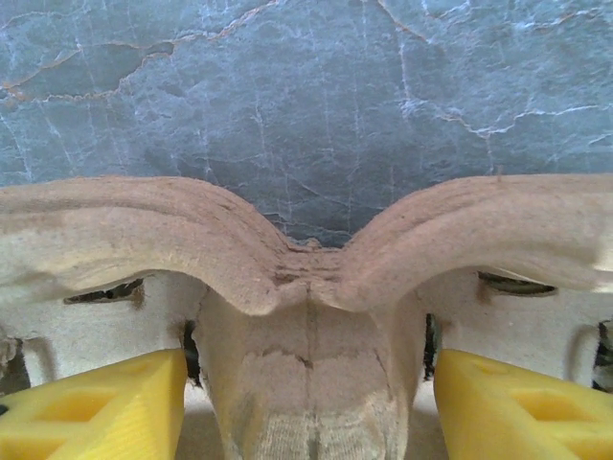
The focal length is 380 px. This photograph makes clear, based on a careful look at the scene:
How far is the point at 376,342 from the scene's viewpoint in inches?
2.74

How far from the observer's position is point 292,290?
2.69 inches

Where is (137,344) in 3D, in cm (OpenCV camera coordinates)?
(-4.6, 3.1, 9.9)

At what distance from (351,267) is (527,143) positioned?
8.6 centimetres

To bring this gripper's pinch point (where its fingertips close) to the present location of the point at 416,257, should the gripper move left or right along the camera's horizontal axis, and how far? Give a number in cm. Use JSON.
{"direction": "right", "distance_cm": 1.8}

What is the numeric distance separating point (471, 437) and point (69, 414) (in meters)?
0.078

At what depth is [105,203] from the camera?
2.58 inches

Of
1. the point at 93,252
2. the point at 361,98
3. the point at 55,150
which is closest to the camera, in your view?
the point at 93,252

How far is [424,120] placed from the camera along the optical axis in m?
0.122

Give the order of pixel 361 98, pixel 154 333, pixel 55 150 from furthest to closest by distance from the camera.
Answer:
pixel 55 150 → pixel 361 98 → pixel 154 333

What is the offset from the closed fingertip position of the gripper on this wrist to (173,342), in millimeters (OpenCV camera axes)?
(-36, -5, 4)

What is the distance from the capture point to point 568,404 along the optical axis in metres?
0.067

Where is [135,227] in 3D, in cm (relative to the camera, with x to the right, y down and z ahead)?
(-3.0, 0.0, 6.3)

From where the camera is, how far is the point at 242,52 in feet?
0.416

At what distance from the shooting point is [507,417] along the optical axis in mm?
62

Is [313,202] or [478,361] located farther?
[313,202]

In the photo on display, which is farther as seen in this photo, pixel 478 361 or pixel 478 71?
pixel 478 71

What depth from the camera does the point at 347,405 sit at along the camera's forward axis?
6.7 centimetres

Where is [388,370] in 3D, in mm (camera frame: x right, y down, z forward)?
(15, 27, 69)

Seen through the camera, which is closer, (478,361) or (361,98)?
(478,361)

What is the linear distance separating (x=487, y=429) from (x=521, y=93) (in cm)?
9.8

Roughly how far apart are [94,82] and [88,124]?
15 mm

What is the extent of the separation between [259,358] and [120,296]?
45mm

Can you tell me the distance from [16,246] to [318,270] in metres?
0.052

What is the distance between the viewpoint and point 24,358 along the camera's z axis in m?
0.101

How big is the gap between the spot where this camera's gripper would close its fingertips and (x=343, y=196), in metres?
0.061

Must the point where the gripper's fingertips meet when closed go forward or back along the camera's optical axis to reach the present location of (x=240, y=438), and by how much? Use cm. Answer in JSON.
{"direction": "back", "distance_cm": 2.3}
